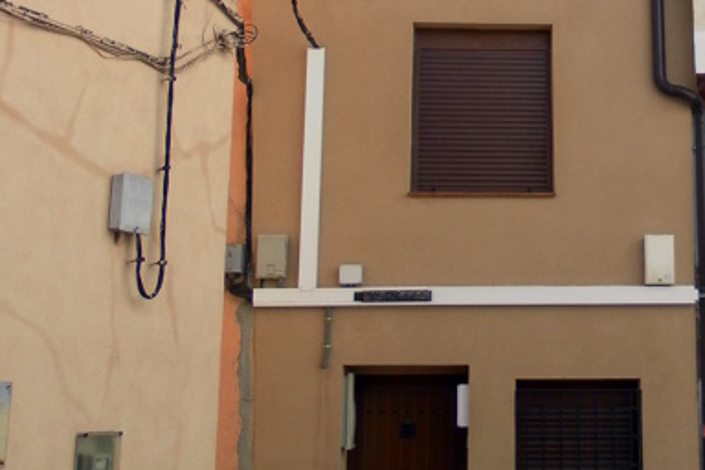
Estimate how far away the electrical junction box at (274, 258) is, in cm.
1022.1
